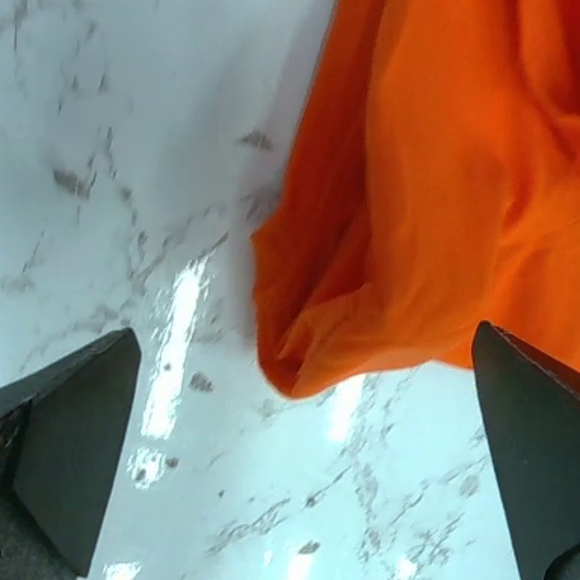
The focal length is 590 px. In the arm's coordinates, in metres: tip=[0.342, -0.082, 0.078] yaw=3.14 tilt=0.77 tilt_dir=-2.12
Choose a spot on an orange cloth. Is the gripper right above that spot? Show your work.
Orange cloth: pixel (539, 151)
Where the gripper would land: (212, 276)
Gap right in the picture: about 0.133 m
Gap up in the picture: about 0.041 m
Picture right, in the arm's axes = (cos(yaw), sin(yaw)) = (cos(3.14), sin(3.14)) = (-1.000, 0.002)
Picture up, in the arm's axes = (-sin(yaw), cos(yaw)) = (-0.002, -1.000)
Move = gap right * picture right + gap up * picture up = 0.133 * (-1.000, 0.002) + 0.041 * (-0.002, -1.000) = (-0.133, -0.041) m
New position = tip + move = (0.342, -0.082) + (-0.133, -0.041) = (0.209, -0.123) m
Length of the move = sqrt((-0.133)^2 + (-0.041)^2) = 0.139 m
Lined up (within 0.02 m)? 0.139 >= 0.02, so no
